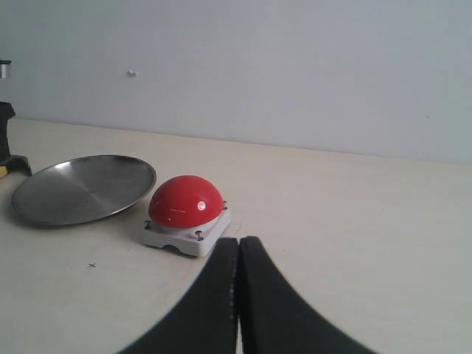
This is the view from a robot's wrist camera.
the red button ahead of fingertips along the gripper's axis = 268 mm
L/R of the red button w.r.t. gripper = left
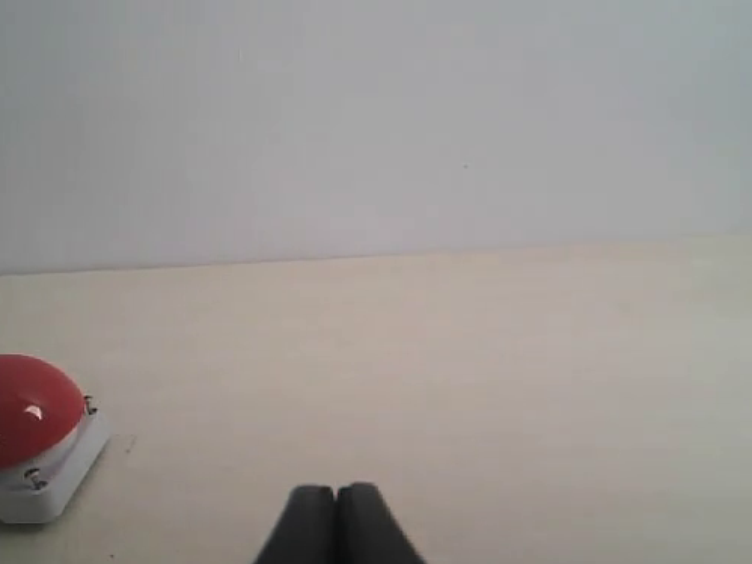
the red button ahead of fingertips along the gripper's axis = 251 mm
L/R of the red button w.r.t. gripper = left
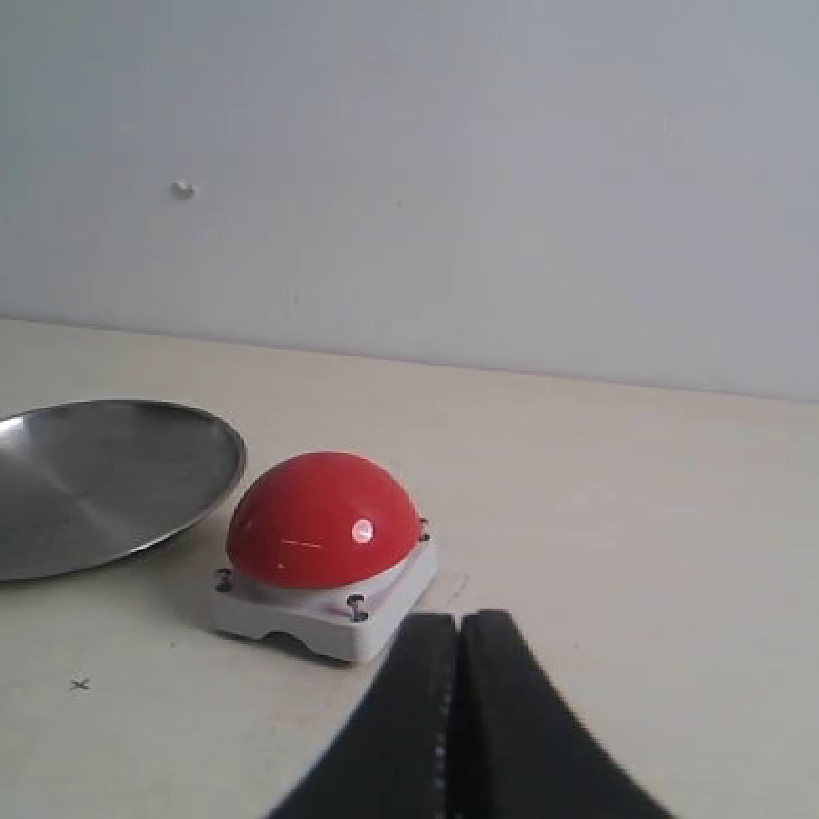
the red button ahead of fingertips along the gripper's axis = 268 mm
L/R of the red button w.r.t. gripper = left
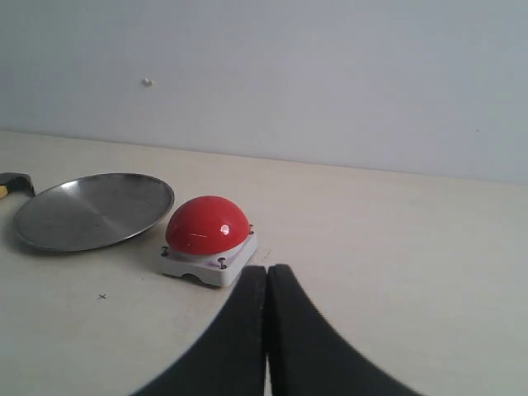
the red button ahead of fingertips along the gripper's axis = 268 mm
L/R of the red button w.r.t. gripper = left
